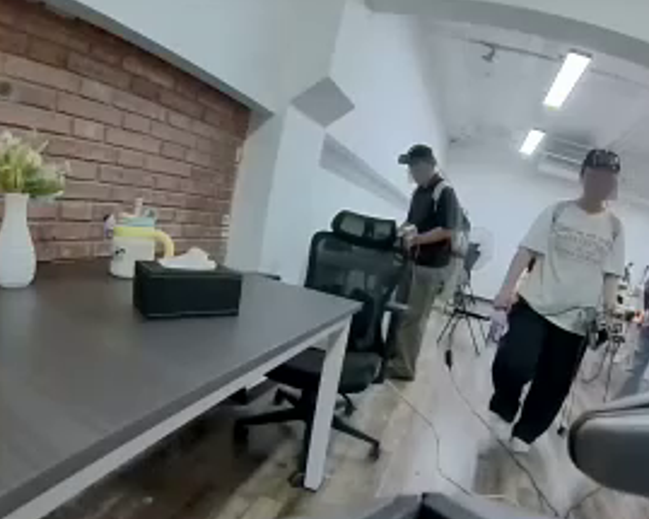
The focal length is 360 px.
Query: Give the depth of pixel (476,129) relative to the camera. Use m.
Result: 5.22 meters
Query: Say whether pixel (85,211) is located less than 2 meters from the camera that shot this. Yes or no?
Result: yes
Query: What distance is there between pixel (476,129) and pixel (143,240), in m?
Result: 5.40 meters
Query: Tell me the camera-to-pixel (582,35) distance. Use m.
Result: 1.35 meters
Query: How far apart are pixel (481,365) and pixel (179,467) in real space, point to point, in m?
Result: 2.68 meters
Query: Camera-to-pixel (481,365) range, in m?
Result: 3.03 meters
